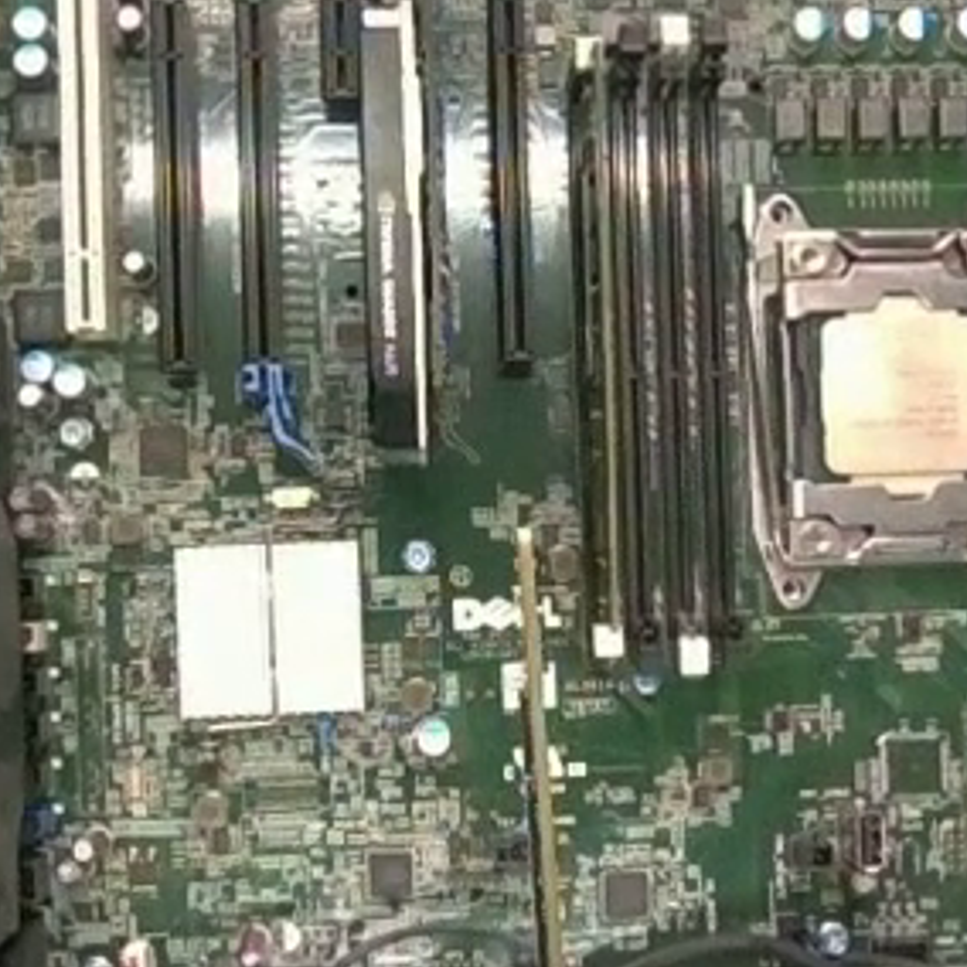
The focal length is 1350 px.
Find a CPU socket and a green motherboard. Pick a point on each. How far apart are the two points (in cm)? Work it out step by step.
CPU socket: pixel (900, 427), depth ~ 33.2 cm
Green motherboard: pixel (921, 757), depth ~ 33.9 cm
Gap in the image plane ~ 8.3 cm
Depth gap = 33.9 - 33.2 = 0.7 cm
Distance = sqrt(gap in the image plane**2 + depth gap**2) = sqrt(8.3**2 + 0.7**2) = 8.3 cm
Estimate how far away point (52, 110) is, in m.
0.325
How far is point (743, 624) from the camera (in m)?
0.336
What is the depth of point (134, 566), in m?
0.330
